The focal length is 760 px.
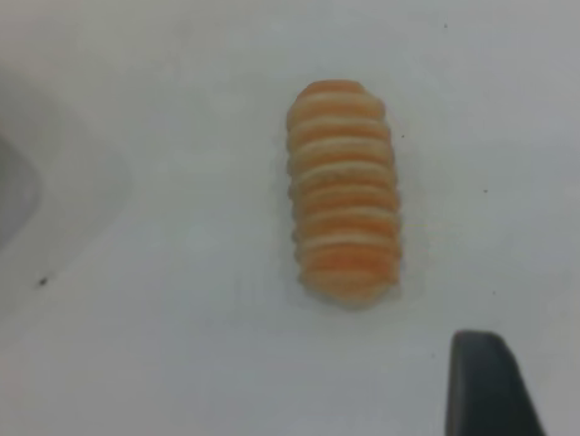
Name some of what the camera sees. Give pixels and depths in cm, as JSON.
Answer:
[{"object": "bread", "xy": [344, 190], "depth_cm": 42.7}]

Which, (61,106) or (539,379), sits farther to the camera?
(61,106)

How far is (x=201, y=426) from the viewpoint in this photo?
0.41 metres

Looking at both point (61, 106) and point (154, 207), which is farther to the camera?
point (61, 106)

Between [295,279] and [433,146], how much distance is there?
124 millimetres

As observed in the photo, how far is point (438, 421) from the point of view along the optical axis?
39.5cm

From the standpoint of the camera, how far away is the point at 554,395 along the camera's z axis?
392 mm

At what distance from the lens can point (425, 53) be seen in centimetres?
52.0

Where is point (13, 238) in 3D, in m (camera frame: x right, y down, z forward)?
(-0.176, 0.013, 0.493)

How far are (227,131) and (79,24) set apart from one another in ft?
0.54

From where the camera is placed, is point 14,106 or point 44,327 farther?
point 14,106

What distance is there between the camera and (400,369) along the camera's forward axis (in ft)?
1.35

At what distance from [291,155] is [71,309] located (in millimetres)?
160

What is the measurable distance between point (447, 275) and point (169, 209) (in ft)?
0.58

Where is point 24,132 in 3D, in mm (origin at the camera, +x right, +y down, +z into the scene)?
(-185, -59, 537)

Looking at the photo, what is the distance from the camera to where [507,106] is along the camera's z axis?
1.601ft

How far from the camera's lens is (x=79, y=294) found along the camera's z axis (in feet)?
1.53

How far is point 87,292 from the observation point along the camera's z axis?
1.525 ft
